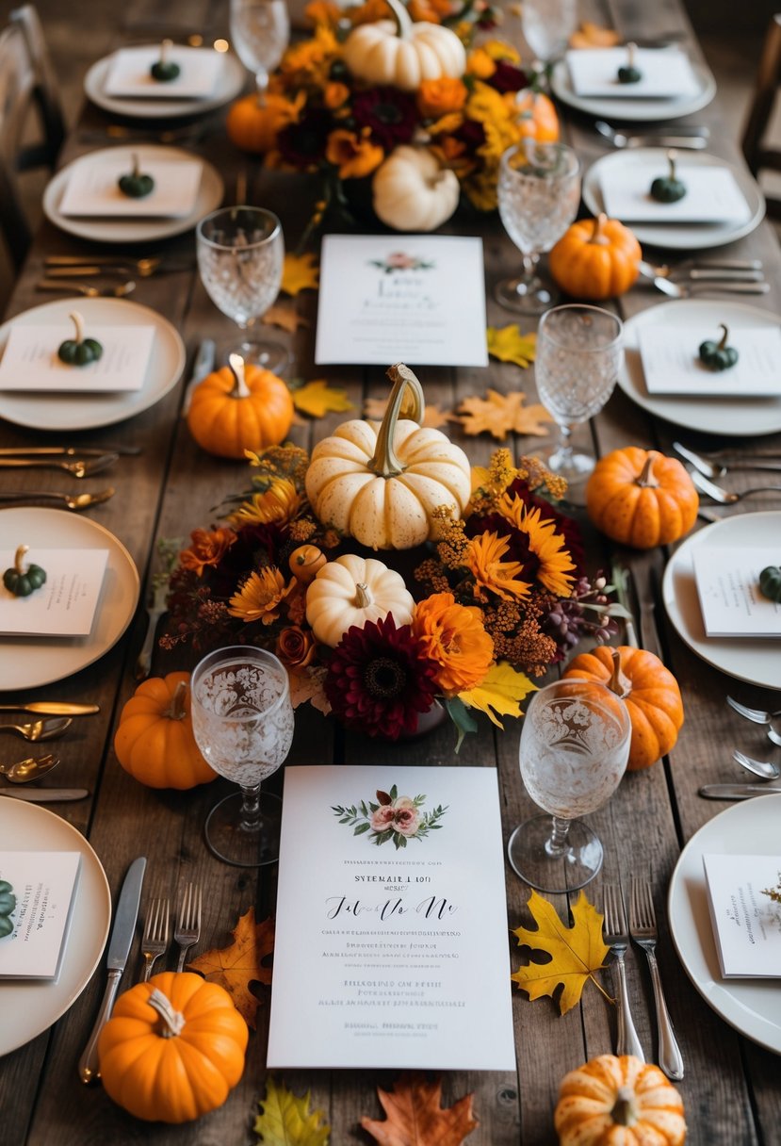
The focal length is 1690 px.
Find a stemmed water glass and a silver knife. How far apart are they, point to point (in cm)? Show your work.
Stemmed water glass: at (567, 780), depth ≈ 118.9 cm
Silver knife: at (116, 961), depth ≈ 118.4 cm
Gap across the image ≈ 34.1 cm
Depth gap = 118.9 − 118.4 = 0.5 cm
Total distance = √(gap across the image² + depth gap²) = √(34.1² + 0.5²) = 34.1 cm
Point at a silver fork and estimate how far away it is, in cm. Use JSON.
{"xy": [649, 947], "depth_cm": 120.4}
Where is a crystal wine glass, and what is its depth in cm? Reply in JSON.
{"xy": [244, 746], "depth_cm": 118.8}
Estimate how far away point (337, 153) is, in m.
1.746
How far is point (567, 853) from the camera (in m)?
1.257
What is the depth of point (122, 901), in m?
1.217
